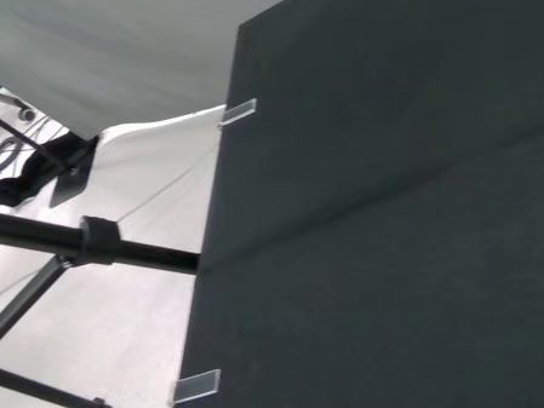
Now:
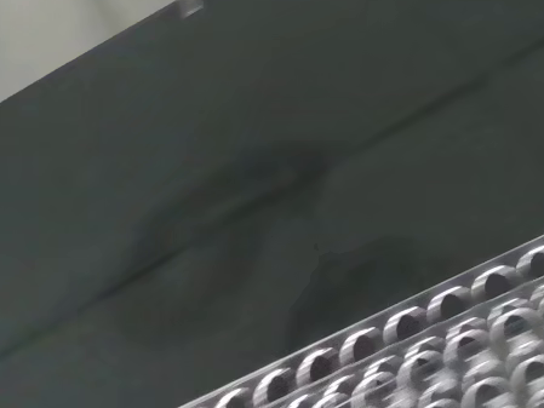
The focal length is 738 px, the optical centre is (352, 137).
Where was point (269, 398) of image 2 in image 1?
out of view
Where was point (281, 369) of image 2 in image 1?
out of view
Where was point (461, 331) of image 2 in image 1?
out of view
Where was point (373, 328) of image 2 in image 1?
out of view
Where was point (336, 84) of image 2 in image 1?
out of view
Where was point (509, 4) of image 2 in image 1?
out of view
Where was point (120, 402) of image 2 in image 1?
out of view
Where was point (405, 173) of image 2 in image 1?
out of view
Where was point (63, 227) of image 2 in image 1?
out of view
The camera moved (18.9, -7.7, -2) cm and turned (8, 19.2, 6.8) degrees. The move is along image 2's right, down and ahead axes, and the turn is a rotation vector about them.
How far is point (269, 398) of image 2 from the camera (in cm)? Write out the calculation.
In image 1: out of view, so can't triangulate
Estimated depth ≈ 44.5 cm
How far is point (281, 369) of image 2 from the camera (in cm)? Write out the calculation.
In image 1: out of view, so can't triangulate
Estimated depth ≈ 45.5 cm
